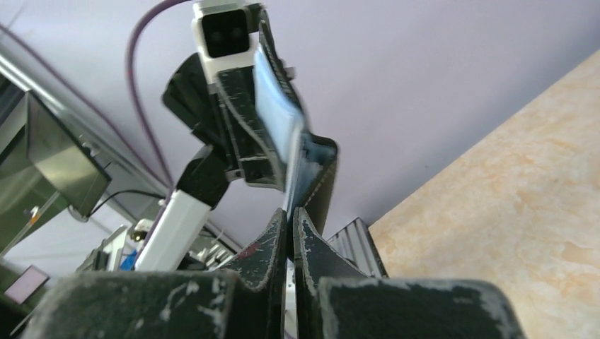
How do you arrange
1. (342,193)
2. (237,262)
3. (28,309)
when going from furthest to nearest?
(28,309) > (342,193) > (237,262)

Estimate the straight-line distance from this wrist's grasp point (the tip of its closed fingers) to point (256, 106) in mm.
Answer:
115

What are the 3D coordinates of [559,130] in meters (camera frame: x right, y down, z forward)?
(0.459, -0.073, 0.535)

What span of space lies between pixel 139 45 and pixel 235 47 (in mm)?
475

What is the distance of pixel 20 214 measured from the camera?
332.3cm

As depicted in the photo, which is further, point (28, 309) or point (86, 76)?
point (28, 309)

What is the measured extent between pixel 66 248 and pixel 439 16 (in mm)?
3916

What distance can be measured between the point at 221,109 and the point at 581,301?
1.479ft

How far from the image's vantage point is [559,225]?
1.391ft

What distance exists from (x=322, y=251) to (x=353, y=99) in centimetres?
63.4

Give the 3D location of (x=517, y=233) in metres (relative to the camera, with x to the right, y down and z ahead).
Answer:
(0.331, 0.094, 0.461)

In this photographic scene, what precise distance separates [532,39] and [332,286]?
83.0cm

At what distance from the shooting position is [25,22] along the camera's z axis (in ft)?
2.003

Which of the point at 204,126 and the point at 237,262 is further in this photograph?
the point at 204,126

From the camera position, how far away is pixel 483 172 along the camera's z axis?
59.8 cm

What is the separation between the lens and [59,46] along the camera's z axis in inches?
24.66

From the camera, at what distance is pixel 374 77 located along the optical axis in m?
0.667

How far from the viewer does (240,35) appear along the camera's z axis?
0.261 m

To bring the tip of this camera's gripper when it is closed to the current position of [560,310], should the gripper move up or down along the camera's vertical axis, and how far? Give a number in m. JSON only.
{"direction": "down", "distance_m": 0.144}

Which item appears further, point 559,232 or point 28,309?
point 28,309

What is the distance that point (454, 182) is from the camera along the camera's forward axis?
635mm

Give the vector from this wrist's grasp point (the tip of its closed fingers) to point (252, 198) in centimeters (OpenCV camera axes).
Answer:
(-11.7, 4.8, 62.4)

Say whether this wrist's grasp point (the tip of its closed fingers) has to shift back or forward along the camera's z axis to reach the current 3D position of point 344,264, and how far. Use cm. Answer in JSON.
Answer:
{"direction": "back", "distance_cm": 7.0}

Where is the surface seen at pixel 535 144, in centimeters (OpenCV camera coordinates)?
(43.0, -5.0, 55.3)

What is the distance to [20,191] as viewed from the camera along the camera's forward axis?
3380 millimetres

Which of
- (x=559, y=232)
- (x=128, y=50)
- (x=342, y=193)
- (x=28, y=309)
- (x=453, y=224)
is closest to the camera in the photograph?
(x=559, y=232)

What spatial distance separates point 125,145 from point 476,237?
74.7cm
